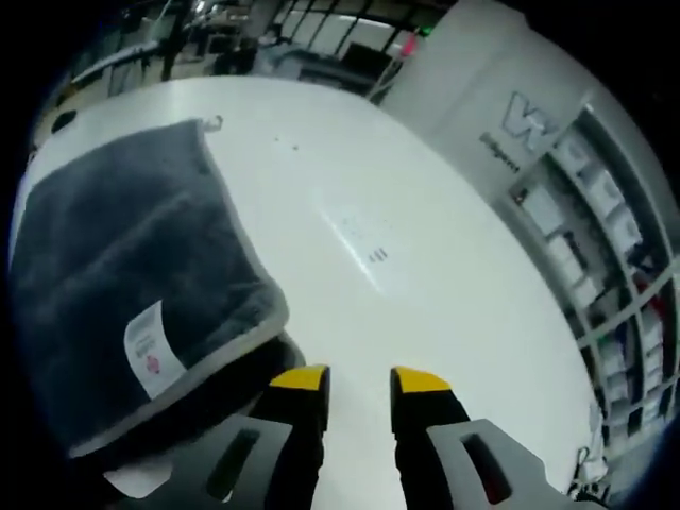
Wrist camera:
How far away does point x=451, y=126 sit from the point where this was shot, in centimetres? Close to 200.4 centimetres.
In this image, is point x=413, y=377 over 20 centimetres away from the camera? No
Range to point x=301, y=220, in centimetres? It's roughly 21.5 centimetres from the lens.
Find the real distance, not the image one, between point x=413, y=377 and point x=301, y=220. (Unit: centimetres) About 17.6 centimetres.
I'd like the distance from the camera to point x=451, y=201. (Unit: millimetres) Estimated at 442 millimetres.
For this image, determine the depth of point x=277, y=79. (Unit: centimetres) The camera is 52.5 centimetres from point x=277, y=79.
